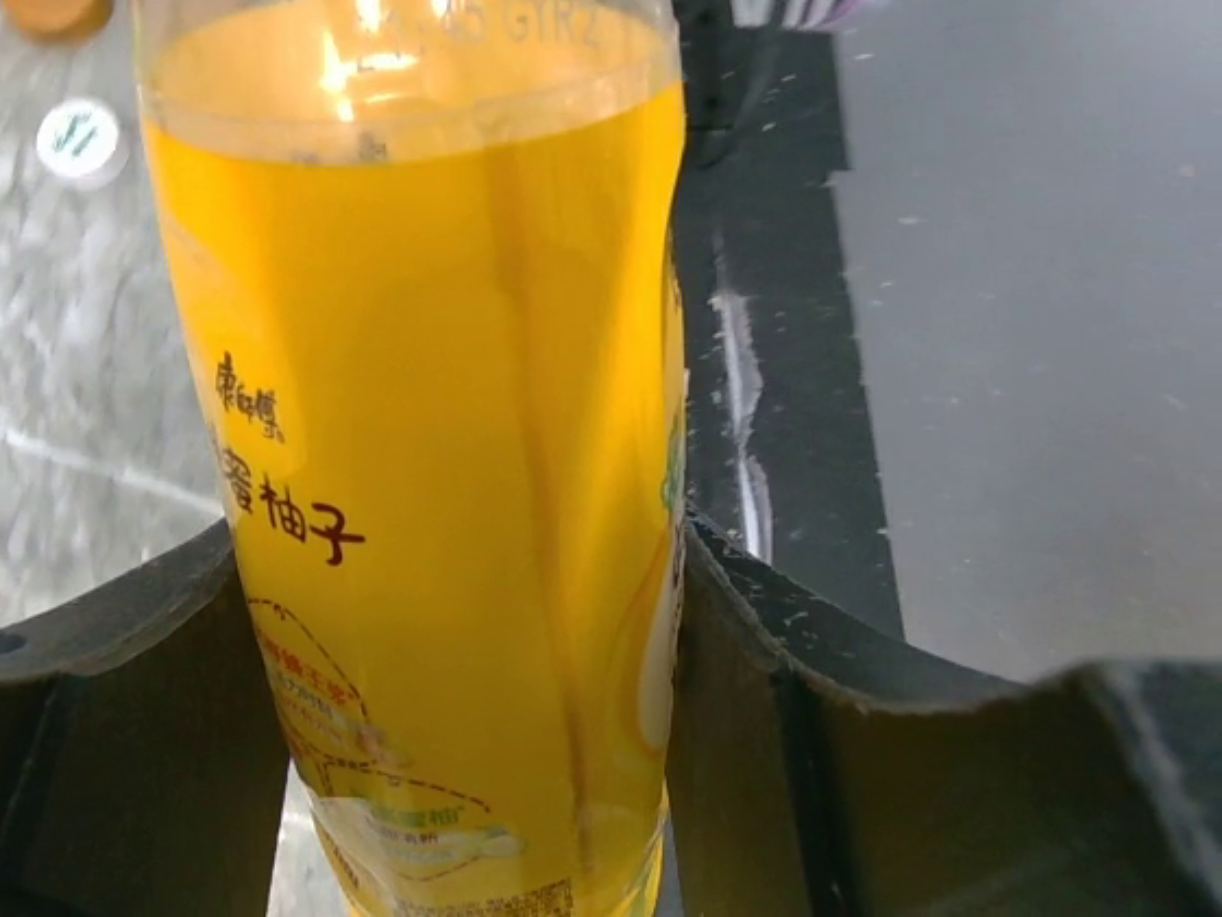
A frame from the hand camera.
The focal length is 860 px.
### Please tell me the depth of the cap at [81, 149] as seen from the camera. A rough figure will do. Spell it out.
Three hundred fourteen millimetres.

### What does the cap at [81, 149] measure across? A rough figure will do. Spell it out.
Thirty-three millimetres.

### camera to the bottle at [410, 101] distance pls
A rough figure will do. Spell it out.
Fifty-six millimetres.

